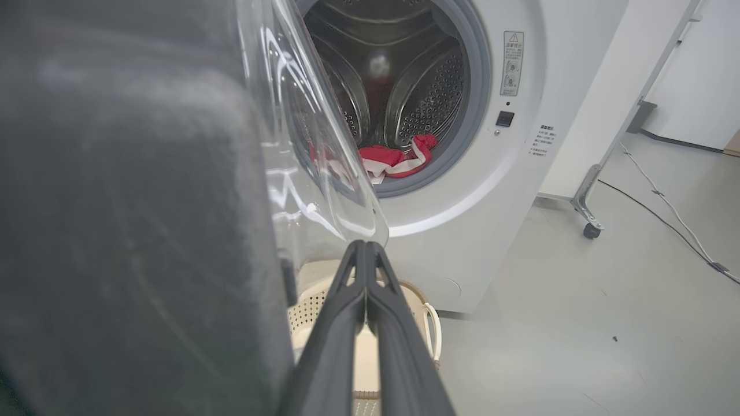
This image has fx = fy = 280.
The z-distance from the camera to pixel column 507, row 96 is 0.389 m.
The camera sees pixel column 410, row 201 at a depth of 0.496 m.
Measured in 3D, the distance from pixel column 410, row 201 to pixel column 477, row 389 is 0.390 m.
